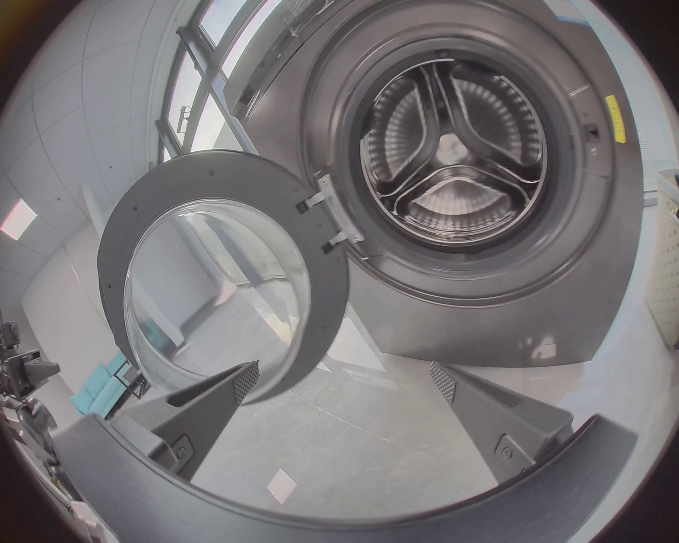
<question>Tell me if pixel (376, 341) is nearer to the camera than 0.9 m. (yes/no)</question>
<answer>yes</answer>
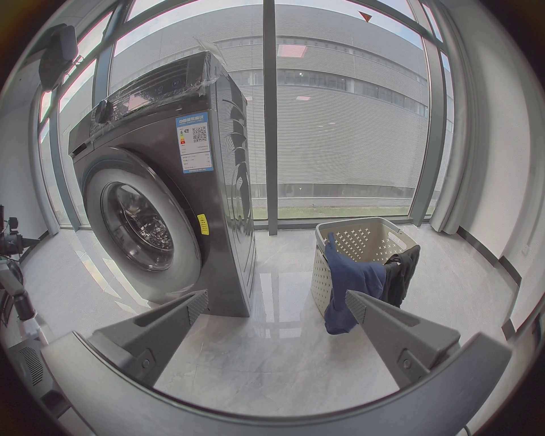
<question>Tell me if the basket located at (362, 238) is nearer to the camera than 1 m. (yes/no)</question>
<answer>yes</answer>
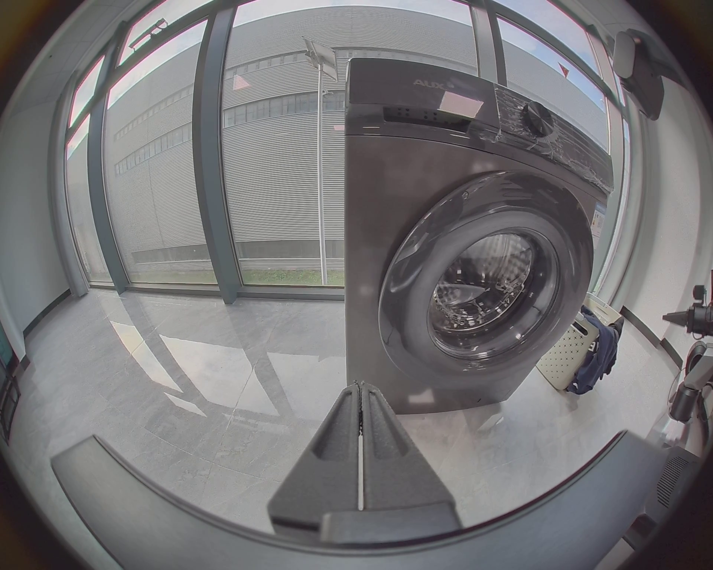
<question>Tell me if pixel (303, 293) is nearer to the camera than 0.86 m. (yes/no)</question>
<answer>no</answer>
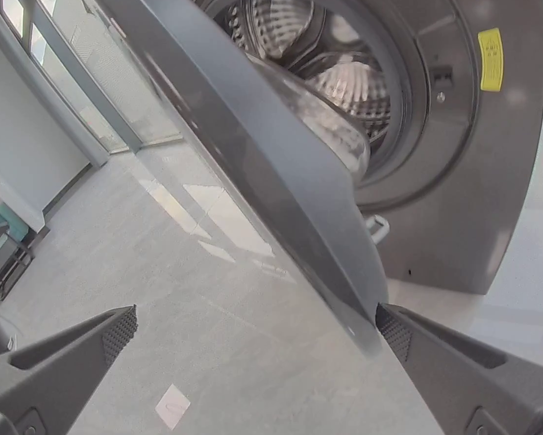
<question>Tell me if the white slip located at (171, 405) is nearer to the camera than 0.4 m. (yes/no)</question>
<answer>no</answer>
